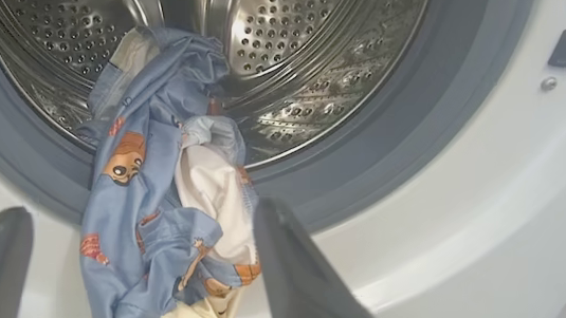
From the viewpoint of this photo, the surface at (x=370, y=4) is 24.0 inches away.
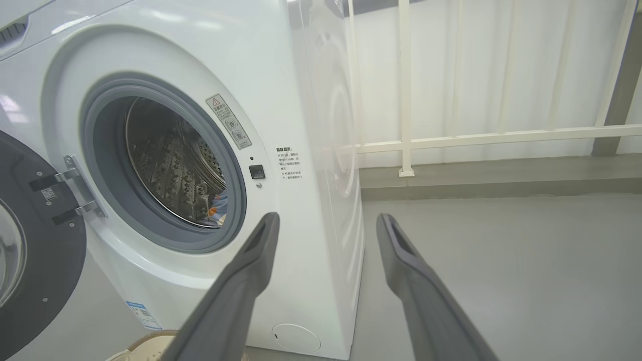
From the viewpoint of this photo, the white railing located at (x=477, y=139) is 39.1 inches away.
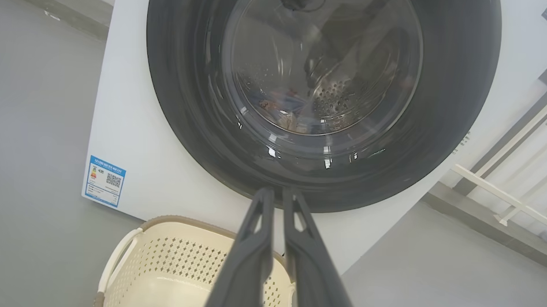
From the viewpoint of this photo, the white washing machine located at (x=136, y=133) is 19.1 inches away.
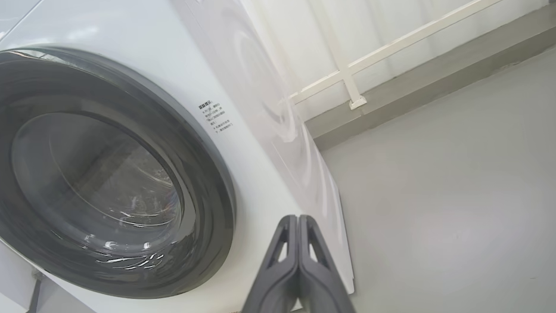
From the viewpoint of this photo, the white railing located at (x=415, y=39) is 42.4 inches away.
